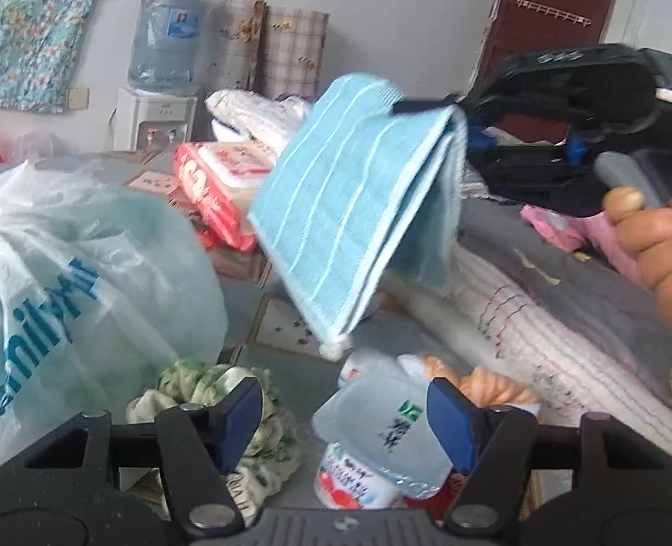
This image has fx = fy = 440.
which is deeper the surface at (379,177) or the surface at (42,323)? The surface at (379,177).
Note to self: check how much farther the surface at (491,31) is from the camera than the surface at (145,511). 250.6 centimetres.
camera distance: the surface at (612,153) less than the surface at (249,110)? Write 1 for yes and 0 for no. 1
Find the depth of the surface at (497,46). 255.6 centimetres.
